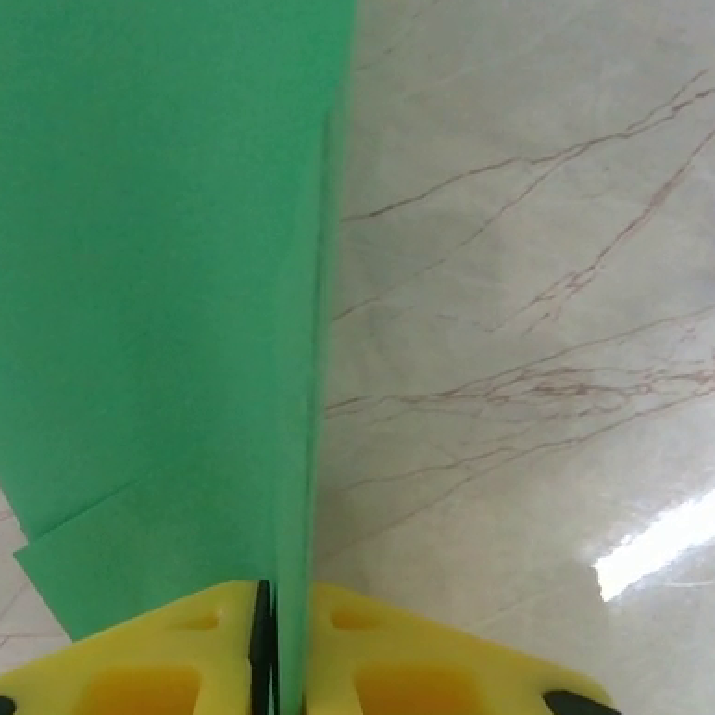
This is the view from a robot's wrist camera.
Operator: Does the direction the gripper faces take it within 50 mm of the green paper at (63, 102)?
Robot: No.
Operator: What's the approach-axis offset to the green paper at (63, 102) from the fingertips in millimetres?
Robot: 34
